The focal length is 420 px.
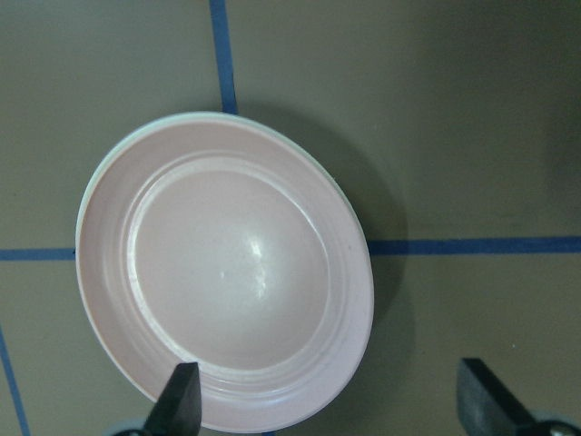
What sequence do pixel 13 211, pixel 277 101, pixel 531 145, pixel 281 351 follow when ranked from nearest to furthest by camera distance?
pixel 531 145
pixel 277 101
pixel 281 351
pixel 13 211

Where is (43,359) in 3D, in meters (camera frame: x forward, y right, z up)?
(0.367, -0.219, -0.122)

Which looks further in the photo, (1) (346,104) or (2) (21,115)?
(2) (21,115)

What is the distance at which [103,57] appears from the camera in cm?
28.4

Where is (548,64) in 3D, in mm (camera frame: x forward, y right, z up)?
(222, 135, 82)

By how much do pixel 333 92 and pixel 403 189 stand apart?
0.237 feet

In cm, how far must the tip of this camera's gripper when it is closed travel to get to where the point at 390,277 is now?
12.4

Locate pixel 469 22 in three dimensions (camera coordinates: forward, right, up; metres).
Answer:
(0.226, 0.095, 0.106)

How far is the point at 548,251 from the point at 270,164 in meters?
0.17

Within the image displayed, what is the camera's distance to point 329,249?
10.53 inches

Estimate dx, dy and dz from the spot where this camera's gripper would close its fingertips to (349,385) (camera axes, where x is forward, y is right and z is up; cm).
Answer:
(13.8, 2.8, -6.0)

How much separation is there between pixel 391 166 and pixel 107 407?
312 millimetres

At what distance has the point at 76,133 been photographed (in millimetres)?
304

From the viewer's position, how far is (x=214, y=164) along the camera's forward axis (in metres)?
0.27

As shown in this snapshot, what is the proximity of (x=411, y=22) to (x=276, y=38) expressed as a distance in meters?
0.08

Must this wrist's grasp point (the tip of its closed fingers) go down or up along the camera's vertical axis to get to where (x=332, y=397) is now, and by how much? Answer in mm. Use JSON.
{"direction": "down", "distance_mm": 53}

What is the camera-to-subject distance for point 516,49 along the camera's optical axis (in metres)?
0.22

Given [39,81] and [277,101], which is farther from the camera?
[39,81]

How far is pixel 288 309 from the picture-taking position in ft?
0.94

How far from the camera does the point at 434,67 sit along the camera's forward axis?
23.6cm

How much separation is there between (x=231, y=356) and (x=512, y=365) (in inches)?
7.44

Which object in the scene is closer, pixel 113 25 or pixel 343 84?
pixel 343 84

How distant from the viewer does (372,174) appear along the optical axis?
0.848ft

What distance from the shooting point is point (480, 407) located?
0.419ft

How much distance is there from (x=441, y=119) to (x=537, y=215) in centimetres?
7.8

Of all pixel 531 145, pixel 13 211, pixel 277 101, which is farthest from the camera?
pixel 13 211

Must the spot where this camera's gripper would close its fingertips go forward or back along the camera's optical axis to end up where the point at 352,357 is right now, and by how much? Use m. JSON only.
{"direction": "forward", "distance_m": 0.100}
